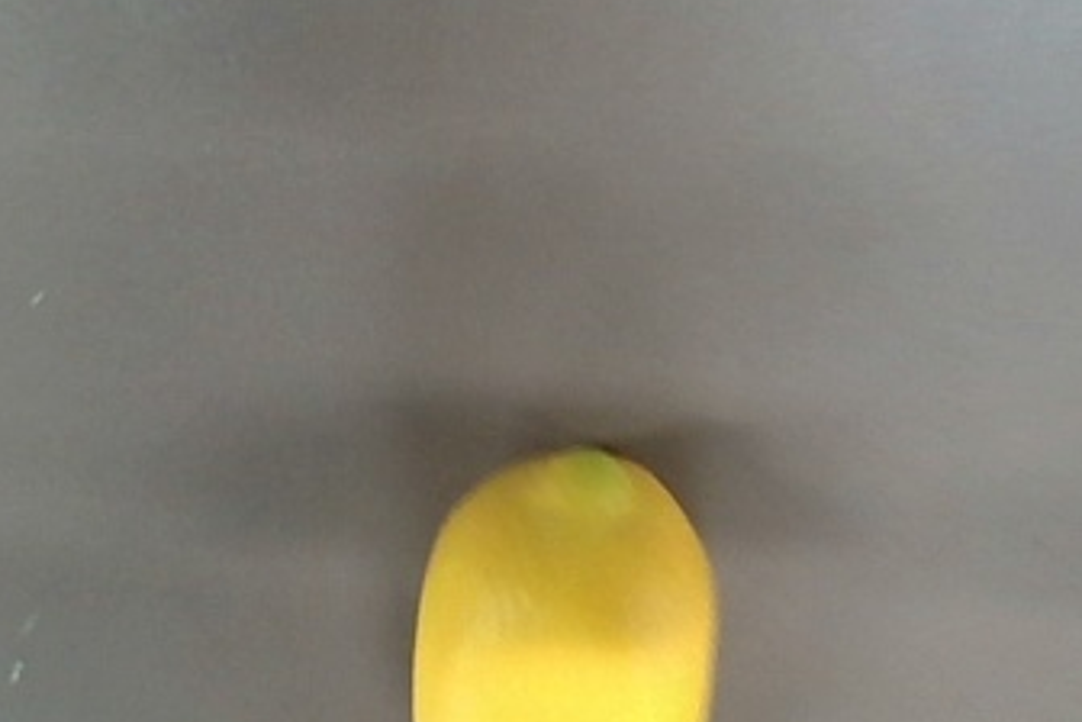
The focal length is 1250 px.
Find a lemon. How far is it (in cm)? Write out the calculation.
Position in the image: (568, 585)
Opposite edges: (415, 648), (713, 673)
Size in pixels = √((713 - 415)² + (673 - 648)²) = 299 px
Physical size ≈ 5.7 cm
Distance from the camera = focal length · physical size / size in pixels = 1250 · 5.7 / 299 = 23.8 cm
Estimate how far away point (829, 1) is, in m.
0.24
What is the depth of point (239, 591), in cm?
29.4
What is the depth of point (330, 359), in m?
0.27
